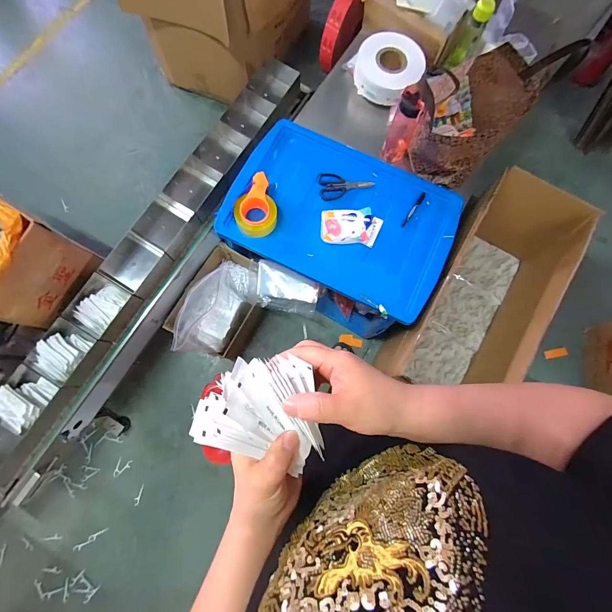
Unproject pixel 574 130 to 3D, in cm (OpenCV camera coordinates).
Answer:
(144.8, -94.7, 175.2)

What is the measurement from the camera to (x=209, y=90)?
4.783 feet

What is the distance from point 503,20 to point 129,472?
214.9 centimetres

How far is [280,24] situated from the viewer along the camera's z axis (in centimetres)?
136.2

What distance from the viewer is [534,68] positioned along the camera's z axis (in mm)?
875

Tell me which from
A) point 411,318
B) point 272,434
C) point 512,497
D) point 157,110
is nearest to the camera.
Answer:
point 272,434

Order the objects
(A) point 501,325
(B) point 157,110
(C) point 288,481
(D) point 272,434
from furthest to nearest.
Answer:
(B) point 157,110 → (A) point 501,325 → (C) point 288,481 → (D) point 272,434

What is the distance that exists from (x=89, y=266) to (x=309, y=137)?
0.784 m

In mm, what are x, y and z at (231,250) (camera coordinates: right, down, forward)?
(-282, -208, 1225)

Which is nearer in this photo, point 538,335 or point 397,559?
point 397,559

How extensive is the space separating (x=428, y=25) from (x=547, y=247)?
0.911m

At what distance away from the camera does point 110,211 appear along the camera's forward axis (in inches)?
56.40

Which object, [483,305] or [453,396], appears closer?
[453,396]

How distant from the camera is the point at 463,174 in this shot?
1.021m

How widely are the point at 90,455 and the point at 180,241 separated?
0.867 m

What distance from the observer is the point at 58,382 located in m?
0.893

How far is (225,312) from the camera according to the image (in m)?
1.030

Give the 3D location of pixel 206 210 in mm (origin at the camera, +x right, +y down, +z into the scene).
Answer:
(-325, -312, 1058)

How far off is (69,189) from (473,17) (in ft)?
5.639

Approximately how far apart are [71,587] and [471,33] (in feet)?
7.590

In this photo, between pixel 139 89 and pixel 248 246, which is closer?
pixel 248 246

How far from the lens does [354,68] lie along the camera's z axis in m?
1.121

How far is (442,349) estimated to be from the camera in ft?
4.092
